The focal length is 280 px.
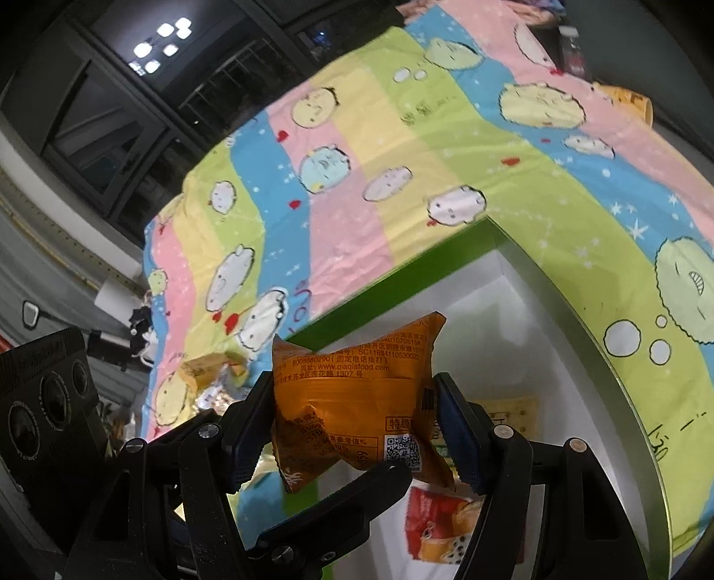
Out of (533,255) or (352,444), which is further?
(533,255)

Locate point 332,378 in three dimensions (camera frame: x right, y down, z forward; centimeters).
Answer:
(-0.8, 3.0, 8.9)

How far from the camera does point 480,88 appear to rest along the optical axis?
13.73 inches

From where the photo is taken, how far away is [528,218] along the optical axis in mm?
231

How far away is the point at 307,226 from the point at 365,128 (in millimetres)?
215

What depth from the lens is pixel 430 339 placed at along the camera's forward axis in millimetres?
107

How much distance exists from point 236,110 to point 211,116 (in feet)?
0.391

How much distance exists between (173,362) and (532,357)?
0.629 meters

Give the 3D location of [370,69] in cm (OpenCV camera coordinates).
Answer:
(2.7, -42.3, 40.4)

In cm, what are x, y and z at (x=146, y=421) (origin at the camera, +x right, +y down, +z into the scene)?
(-47.0, 28.3, 42.9)

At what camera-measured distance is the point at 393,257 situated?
0.977ft

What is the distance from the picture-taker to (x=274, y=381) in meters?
0.100

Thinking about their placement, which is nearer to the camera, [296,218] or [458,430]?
[458,430]

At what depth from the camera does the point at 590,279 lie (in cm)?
16.7

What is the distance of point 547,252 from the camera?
7.96 inches

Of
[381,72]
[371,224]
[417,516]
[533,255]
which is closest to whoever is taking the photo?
[417,516]

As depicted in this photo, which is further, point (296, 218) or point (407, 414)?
point (296, 218)

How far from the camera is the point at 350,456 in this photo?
0.279ft

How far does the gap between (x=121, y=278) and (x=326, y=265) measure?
4.646 ft

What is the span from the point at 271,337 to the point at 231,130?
1115 mm

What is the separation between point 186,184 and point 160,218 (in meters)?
0.147

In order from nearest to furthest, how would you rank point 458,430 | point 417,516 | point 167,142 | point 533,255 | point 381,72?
point 458,430 → point 417,516 → point 533,255 → point 381,72 → point 167,142

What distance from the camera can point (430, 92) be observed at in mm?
381
